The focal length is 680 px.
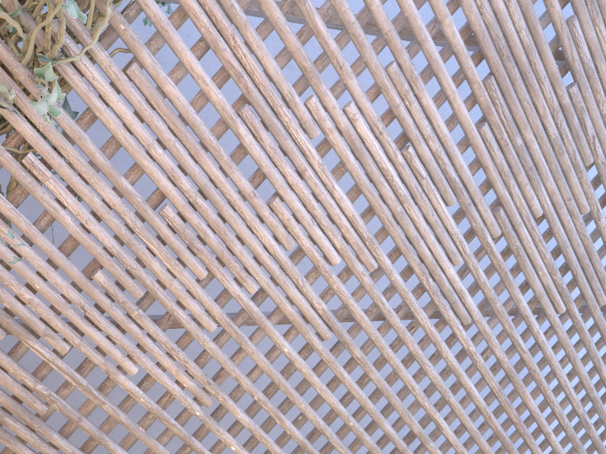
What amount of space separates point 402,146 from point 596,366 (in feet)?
3.91

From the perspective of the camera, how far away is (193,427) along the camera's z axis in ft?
10.8

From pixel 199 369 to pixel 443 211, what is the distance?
2.90ft

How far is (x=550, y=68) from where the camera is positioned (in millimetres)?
2358

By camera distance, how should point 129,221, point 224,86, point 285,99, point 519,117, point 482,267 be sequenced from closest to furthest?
point 129,221 → point 285,99 → point 519,117 → point 224,86 → point 482,267

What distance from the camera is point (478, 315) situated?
234cm

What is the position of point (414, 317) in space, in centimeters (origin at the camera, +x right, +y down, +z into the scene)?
(38, 29, 235)

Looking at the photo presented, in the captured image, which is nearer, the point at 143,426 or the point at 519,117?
the point at 143,426

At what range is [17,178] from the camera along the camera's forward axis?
1675 mm

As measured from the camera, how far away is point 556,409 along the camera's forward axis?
8.44ft

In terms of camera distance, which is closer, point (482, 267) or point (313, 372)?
point (313, 372)

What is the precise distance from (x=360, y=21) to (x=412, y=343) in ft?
2.90

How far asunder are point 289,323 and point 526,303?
2.82 ft

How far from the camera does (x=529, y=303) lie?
2.53 meters

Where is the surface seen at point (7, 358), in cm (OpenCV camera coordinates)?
(-73, 30, 167)

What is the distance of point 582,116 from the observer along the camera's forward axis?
2.44 meters

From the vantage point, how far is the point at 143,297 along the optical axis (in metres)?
1.88

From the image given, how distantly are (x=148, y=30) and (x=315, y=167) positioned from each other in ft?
4.61

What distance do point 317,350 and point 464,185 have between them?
0.67 metres

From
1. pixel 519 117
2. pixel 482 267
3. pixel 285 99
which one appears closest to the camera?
pixel 285 99

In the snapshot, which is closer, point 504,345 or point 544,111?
point 544,111

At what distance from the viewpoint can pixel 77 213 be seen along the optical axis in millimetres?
1735

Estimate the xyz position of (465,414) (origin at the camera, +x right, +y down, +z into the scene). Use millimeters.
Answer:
(581, 629, 2368)
